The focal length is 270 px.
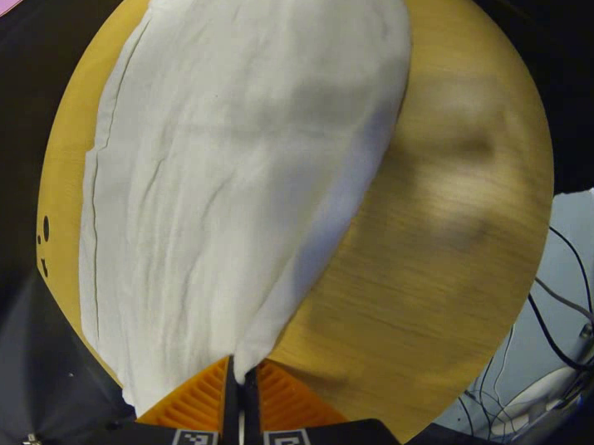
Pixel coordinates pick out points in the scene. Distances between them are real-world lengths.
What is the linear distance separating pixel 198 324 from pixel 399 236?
0.411ft

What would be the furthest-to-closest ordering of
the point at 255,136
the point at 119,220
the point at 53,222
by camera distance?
the point at 53,222 → the point at 119,220 → the point at 255,136

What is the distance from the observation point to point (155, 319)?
0.165 m

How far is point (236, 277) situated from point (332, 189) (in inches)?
2.76

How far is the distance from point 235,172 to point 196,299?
0.088 m

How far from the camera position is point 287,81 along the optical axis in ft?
0.396

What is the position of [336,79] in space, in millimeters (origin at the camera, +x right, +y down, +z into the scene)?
(23, -77, 109)

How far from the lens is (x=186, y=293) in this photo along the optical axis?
150 millimetres

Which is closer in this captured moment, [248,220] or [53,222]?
[248,220]

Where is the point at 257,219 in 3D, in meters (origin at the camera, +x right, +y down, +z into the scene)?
(-0.019, -0.002, 0.127)

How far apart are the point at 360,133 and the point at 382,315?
0.087 metres

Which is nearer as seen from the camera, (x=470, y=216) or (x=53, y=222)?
(x=470, y=216)

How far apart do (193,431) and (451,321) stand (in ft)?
0.342

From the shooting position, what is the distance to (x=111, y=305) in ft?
0.673

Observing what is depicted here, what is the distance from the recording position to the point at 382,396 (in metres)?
0.097

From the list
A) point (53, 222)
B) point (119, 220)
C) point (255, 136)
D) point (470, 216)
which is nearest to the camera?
point (470, 216)

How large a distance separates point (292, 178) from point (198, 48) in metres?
0.154

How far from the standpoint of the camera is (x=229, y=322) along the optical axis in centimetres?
13.1

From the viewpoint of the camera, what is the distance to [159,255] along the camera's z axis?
16.4 centimetres

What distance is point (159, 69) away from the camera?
17.8cm

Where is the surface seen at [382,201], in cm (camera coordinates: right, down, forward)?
(3.5, -1.0, 10.5)

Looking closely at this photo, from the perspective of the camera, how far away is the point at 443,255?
93mm

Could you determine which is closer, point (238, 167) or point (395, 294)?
point (395, 294)
